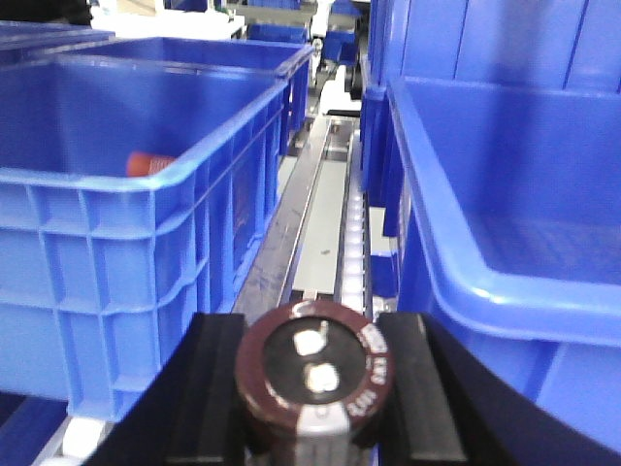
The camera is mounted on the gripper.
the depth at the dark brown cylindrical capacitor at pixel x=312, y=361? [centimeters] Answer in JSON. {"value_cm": 8.4}
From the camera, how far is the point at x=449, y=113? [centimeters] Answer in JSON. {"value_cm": 58.3}
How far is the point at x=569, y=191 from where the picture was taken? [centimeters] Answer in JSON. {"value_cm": 59.3}
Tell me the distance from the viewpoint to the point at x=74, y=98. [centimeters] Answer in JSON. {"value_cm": 62.5}
